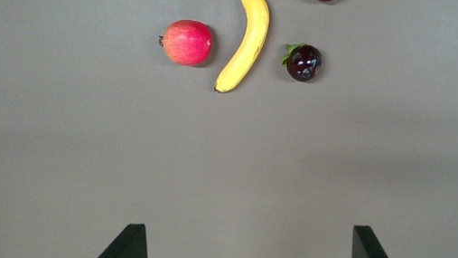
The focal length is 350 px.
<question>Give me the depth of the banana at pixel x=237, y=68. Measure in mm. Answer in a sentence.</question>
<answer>Relative to the camera, the banana at pixel x=237, y=68 sits at a depth of 592 millimetres.</answer>
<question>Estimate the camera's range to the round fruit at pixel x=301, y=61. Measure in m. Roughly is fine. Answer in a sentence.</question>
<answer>The distance between the lens and the round fruit at pixel x=301, y=61 is 0.57 metres.</answer>
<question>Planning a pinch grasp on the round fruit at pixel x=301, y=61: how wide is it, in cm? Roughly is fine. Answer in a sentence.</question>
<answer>The round fruit at pixel x=301, y=61 has a width of 6 centimetres.</answer>
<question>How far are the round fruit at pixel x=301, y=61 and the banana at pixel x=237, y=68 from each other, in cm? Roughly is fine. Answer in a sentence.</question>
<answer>Taking depth into account, the round fruit at pixel x=301, y=61 and the banana at pixel x=237, y=68 are 11 centimetres apart.</answer>
